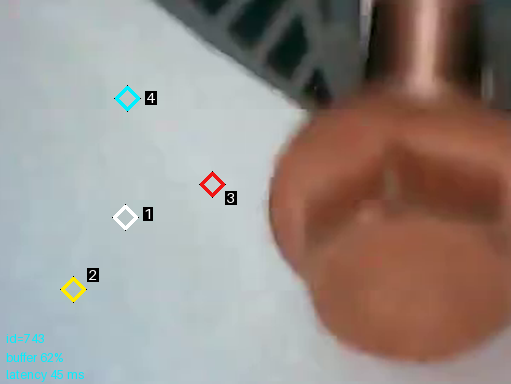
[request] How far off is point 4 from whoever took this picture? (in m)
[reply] 0.102 m
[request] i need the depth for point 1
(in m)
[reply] 0.118 m
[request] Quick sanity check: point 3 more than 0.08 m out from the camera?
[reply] Yes
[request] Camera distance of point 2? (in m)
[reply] 0.131 m
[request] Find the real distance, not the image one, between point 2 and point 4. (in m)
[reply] 0.048 m
